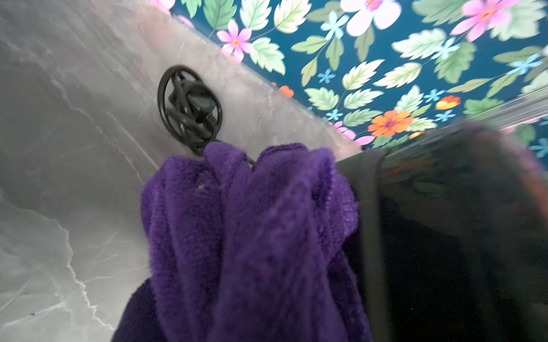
What's the camera's distance to the point at (405, 46) (centimetres)? Digits only.

34.1

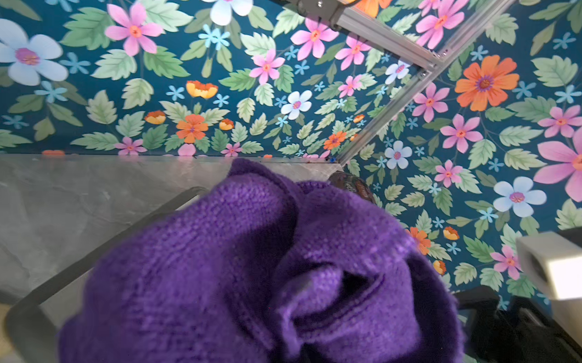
What's the camera's distance to the point at (317, 126) (centimetres)? Digits only.

71.5

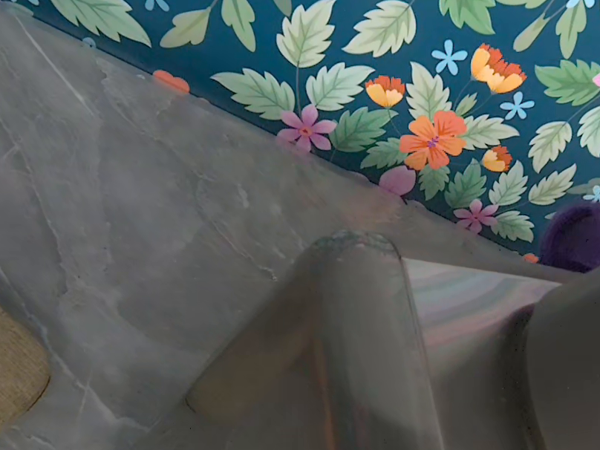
What's the camera's distance to the point at (44, 203) (centimetres)? Digits only.

38.5

